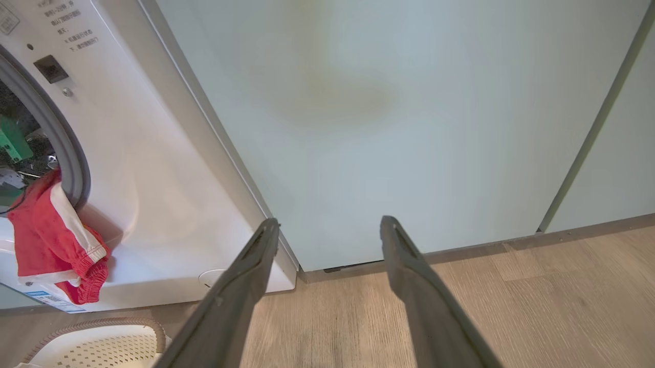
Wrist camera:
**Question:** Give me the depth of the washing machine @ (154, 179). Report lengths in centimetres. Just the number. (Use "None" if it's out of view.)
**Answer:** 29.0

**Question:** Give the pixel coordinates of a smooth pale cabinet. (Use "None" if it's out of view.)
**Answer:** (409, 128)

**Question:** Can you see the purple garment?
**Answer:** Nope

**Question:** How much distance separates the camera from the grey door seal in centimetres? Just the number. (Use "None" if it's out of view.)
**Answer:** 27.8

